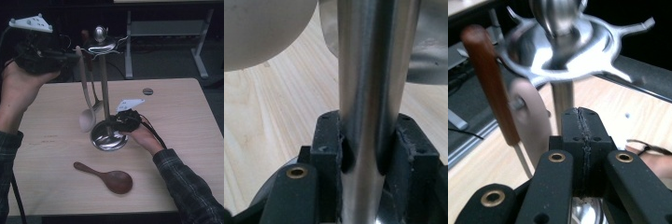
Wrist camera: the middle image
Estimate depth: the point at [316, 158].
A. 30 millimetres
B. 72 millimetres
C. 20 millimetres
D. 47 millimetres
B
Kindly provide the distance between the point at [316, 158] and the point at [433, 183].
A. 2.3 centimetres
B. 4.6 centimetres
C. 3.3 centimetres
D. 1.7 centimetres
C
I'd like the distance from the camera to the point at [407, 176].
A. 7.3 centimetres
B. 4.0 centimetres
A
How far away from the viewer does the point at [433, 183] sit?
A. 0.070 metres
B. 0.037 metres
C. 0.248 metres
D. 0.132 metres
A
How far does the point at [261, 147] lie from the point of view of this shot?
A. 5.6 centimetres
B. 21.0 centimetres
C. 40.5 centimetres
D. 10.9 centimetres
B
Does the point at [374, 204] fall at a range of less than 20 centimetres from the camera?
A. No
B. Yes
B
